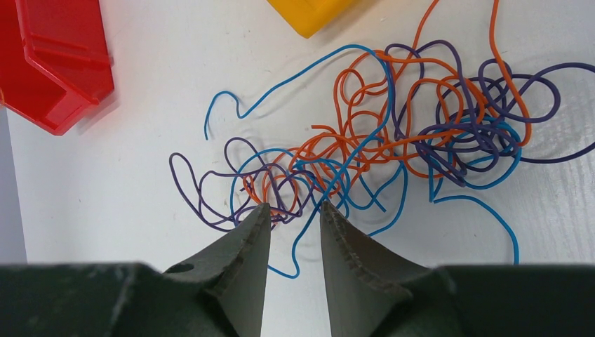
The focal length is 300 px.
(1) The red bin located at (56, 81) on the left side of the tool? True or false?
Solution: true
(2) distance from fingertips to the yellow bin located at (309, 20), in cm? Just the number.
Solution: 10.3
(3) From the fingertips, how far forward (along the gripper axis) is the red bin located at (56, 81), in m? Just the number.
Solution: 0.183
